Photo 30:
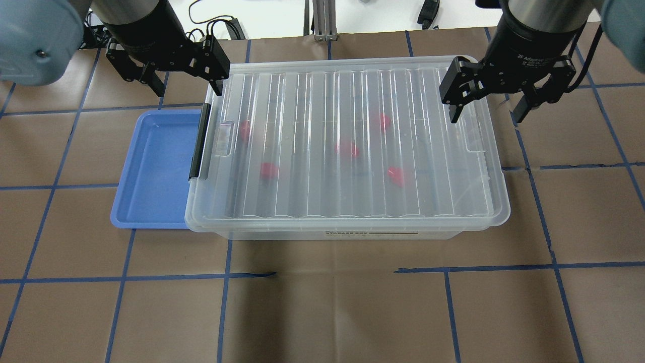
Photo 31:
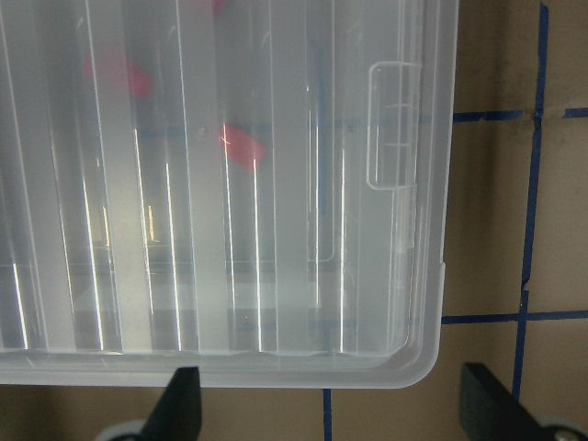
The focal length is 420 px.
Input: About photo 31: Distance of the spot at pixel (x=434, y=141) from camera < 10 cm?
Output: no
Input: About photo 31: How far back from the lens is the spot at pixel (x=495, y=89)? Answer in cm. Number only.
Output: 45.8
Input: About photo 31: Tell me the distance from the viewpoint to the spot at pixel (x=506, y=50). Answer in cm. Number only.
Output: 44.9
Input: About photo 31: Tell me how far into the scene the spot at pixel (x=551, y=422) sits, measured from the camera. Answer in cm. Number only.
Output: 54.3
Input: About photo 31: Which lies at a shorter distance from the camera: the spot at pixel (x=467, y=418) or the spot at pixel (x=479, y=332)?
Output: spot at pixel (x=467, y=418)
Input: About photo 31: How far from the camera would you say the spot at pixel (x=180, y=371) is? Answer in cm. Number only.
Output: 14.0
